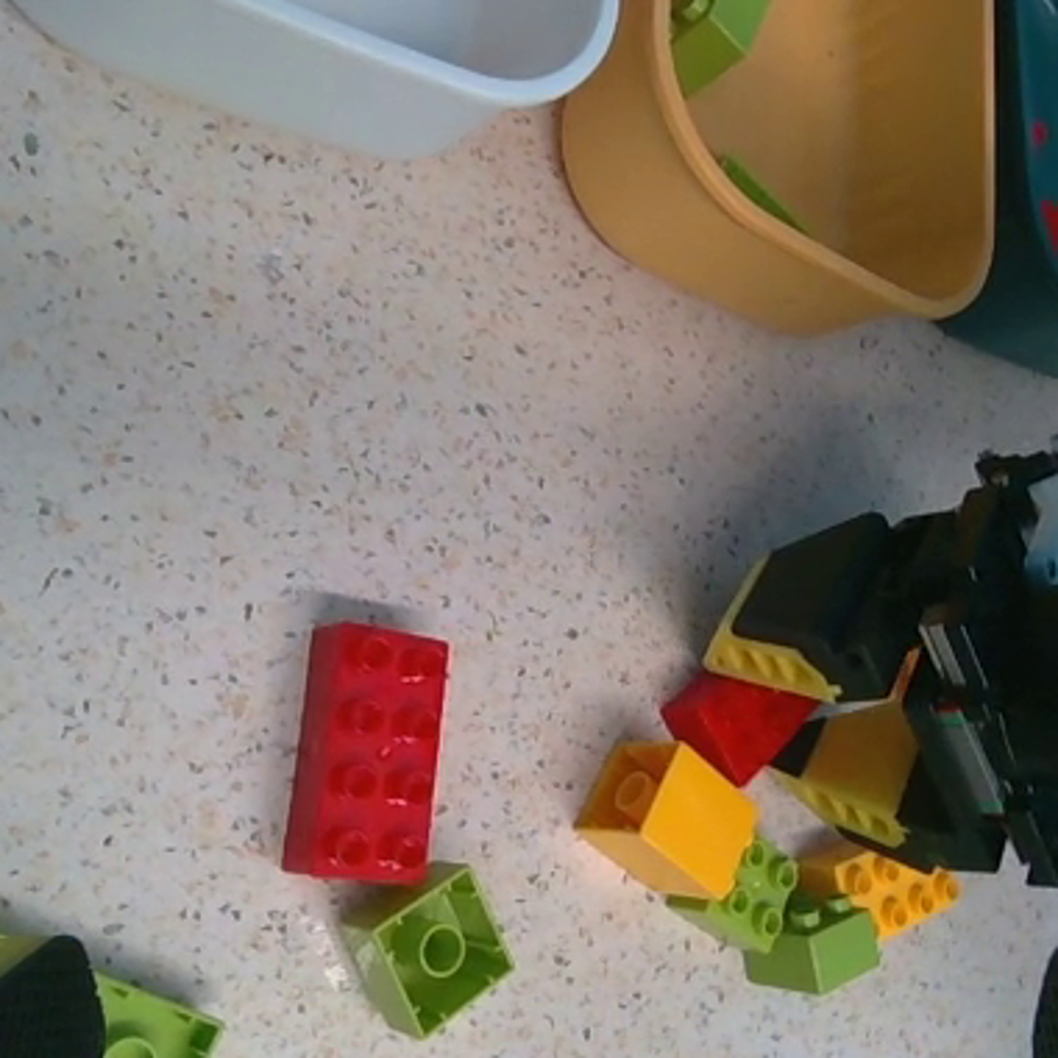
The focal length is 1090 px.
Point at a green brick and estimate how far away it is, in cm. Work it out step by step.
Pixel: (424, 948)
Opposite edges: (365, 989), (492, 913)
Size in the image = sqrt((492 - 365)**2 + (989 - 913)**2) = 148 px
Actual size ~ 3.7 cm
Depth = focal length * actual size / size in the image = 1090 * 3.7 / 148 = 27.2 cm
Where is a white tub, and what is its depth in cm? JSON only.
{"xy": [368, 43], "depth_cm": 24.2}
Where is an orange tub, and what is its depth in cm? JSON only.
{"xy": [858, 107], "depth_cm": 44.6}
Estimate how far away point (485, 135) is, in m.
0.343
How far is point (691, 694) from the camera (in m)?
0.355
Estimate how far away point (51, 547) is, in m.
0.252
